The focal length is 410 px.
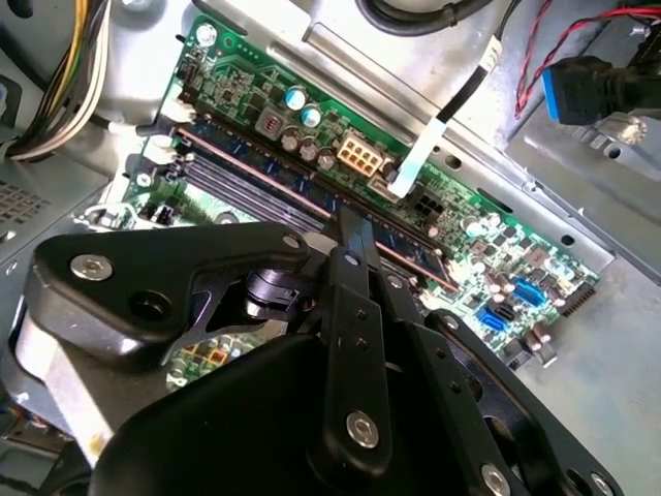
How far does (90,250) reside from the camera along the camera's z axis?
2.88 inches

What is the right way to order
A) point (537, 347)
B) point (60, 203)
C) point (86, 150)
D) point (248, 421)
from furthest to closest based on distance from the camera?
point (537, 347)
point (86, 150)
point (60, 203)
point (248, 421)

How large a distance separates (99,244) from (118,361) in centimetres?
2.4

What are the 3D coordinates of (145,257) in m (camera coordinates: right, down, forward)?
(-0.036, 0.002, 0.079)

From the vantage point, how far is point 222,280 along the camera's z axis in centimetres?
9.3

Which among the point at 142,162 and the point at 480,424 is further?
the point at 142,162

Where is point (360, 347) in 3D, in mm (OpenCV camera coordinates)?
(6, 20, 83)

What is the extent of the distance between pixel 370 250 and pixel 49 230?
12.5cm

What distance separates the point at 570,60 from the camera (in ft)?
0.472

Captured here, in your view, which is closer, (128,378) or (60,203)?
(128,378)

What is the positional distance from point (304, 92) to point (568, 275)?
0.569 ft

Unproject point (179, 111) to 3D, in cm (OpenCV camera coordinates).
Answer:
(-6.0, -5.5, 16.3)

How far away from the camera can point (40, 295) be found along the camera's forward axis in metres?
0.064

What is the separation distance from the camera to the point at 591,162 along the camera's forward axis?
14.7cm

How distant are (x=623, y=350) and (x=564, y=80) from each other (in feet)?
0.471

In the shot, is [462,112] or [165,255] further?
[462,112]

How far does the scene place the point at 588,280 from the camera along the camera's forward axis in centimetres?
23.1

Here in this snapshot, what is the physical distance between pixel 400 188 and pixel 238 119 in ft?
0.257

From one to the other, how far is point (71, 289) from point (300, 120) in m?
0.134

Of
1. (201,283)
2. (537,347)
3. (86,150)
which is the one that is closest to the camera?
(201,283)

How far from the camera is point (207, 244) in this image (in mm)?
93

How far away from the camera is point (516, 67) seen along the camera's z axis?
0.610 feet

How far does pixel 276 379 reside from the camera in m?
0.074
